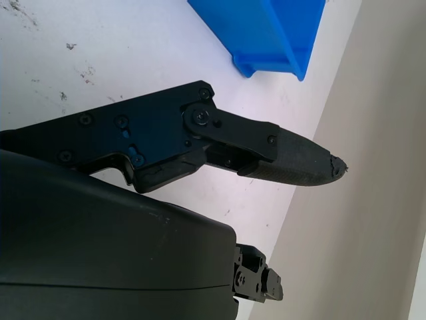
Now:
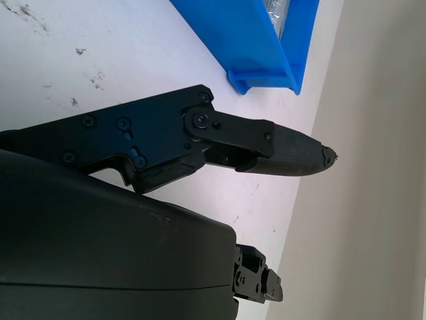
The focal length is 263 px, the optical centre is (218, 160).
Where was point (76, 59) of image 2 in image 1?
[66, 54]
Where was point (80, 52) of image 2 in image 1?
[71, 47]
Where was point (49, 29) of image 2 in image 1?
[39, 24]
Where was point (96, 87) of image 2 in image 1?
[87, 81]
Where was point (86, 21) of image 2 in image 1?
[77, 16]
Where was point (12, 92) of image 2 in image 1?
[1, 86]
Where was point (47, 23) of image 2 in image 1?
[37, 18]
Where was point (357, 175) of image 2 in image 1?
[358, 176]
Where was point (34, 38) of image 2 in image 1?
[24, 33]
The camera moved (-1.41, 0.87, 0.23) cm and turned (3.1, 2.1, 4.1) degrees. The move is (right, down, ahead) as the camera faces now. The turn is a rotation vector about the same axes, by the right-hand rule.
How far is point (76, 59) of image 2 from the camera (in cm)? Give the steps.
In image 1: (66, 54)
Lens distortion: small
Corrected for the turn = (66, 54) rotated by (-3.1, -2.1, -4.1) degrees = (49, 79)
Shift in x = 49 - 76 = -27 px
Pixels from centre = 49 - 218 = -169 px
Depth = (focal length * move right - pixels from centre * move ahead) / shift = (263 * (-1.41) - (-169) * 0.23) / (-27) = (-370.83 - (-38.87)) / (-27) = -331.96 / (-27) = 12.3 cm
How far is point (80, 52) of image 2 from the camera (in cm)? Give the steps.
In image 1: (71, 47)
Lens distortion: small
Corrected for the turn = (71, 47) rotated by (-3.1, -2.1, -4.1) degrees = (54, 72)
Shift in x = 54 - 80 = -26 px
Pixels from centre = 54 - 218 = -164 px
Depth = (focal length * move right - pixels from centre * move ahead) / shift = (263 * (-1.41) - (-164) * 0.23) / (-26) = (-370.83 - (-37.72)) / (-26) = -333.11 / (-26) = 12.8 cm
